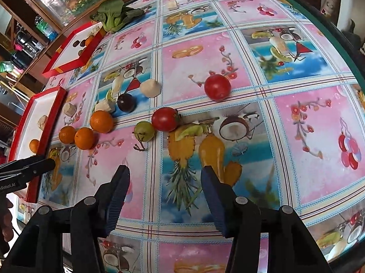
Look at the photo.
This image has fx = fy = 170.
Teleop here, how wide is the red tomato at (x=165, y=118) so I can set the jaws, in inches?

1.3 in

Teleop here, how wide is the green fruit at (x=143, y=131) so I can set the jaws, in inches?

1.0 in

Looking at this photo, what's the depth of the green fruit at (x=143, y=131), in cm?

19.2 cm

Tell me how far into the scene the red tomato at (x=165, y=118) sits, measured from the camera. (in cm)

18.5 cm

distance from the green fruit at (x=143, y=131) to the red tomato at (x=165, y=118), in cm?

3.0 cm

